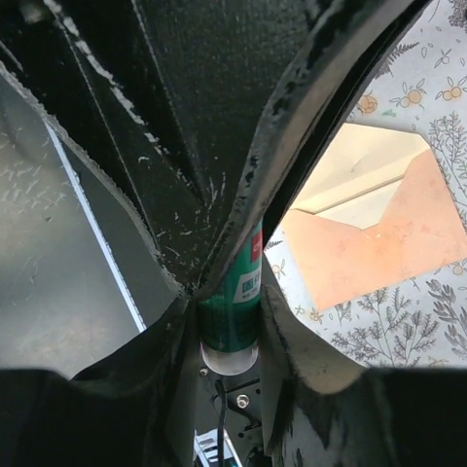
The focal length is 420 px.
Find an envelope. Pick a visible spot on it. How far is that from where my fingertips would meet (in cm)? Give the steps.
Where the fingertips would meet: at (229, 290), depth ≈ 14.9 cm
Envelope: at (355, 260), depth ≈ 42.7 cm
Ahead = object depth - fingertip depth = 42.7 - 14.9 = 27.8 cm
Right of the fingertips ≈ 12.6 cm
Down from the fingertips ≈ 0.4 cm
Straight-line distance = sqrt(ahead^2 + right^2 + down^2) = sqrt(27.8^2 + 12.6^2 + 0.4^2) = 30.5 cm
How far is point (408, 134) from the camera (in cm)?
40.5
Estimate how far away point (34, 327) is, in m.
0.52
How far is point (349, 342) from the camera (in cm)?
44.0
